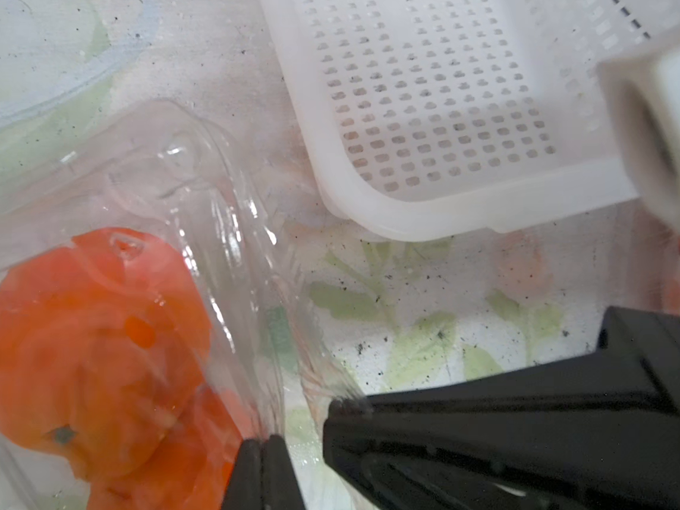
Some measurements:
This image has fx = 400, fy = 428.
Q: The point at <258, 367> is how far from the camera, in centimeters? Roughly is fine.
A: Its depth is about 22 centimeters.
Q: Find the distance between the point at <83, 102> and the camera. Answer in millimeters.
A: I'd estimate 222 millimeters.
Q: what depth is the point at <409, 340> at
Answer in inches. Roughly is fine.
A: Around 10 inches.
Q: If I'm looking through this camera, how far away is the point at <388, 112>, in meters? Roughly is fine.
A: Approximately 0.28 meters.
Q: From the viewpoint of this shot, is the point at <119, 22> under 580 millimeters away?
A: Yes
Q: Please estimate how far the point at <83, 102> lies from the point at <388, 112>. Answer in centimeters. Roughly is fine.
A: Roughly 20 centimeters in a straight line.
